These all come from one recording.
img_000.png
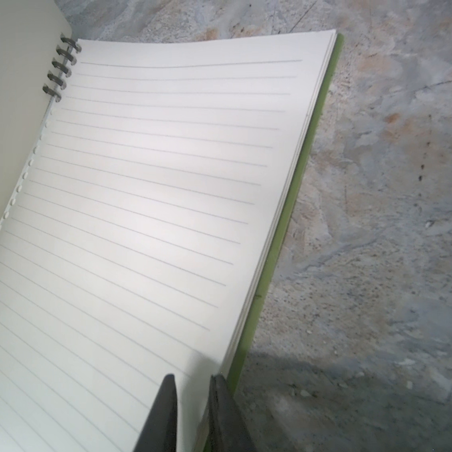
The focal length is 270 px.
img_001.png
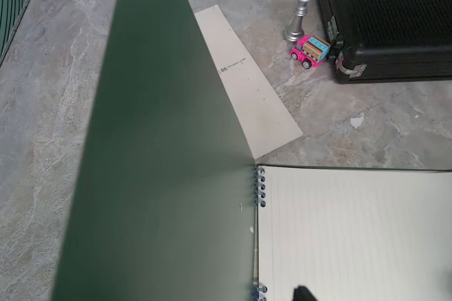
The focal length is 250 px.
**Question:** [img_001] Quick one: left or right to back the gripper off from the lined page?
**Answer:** left

